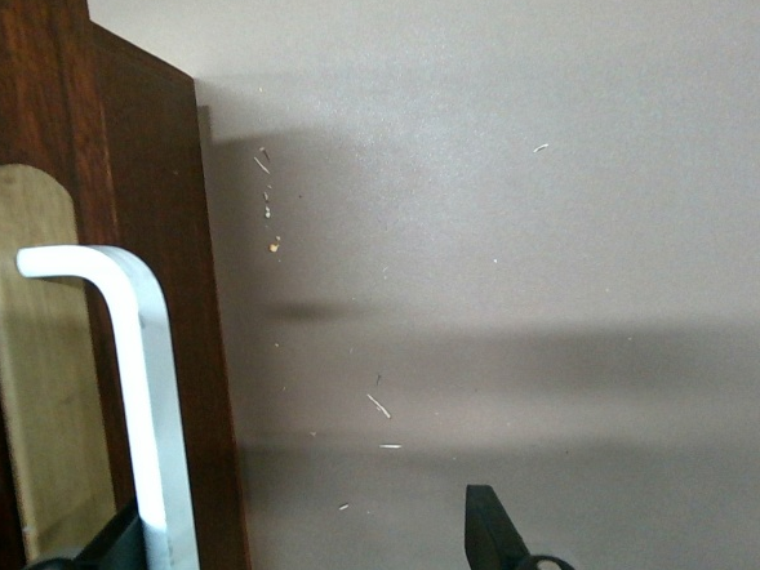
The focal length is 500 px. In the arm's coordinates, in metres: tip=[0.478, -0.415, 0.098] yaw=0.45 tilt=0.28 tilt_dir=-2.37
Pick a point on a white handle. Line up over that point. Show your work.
White handle: pixel (119, 274)
Where the gripper would land: (383, 392)
Offset right in the image ≈ -0.035 m
Offset up in the image ≈ 0.078 m
Image right, in the arm's axes = (cos(yaw), sin(yaw)) = (cos(0.45), sin(0.45)) = (0.900, 0.435)
Image up, in the arm's axes = (-sin(yaw), cos(yaw)) = (-0.435, 0.900)
Move = offset right * image right + offset up * image up = -0.035 * (0.900, 0.435) + 0.078 * (-0.435, 0.900) = (-0.065, 0.055) m
Target = tip + move = (0.478, -0.415) + (-0.065, 0.055) = (0.413, -0.360) m
Length of the move = sqrt((-0.065)^2 + 0.055^2) = 0.085 m
Lined up before moving (within 0.02 m)? 0.085 >= 0.02, so no
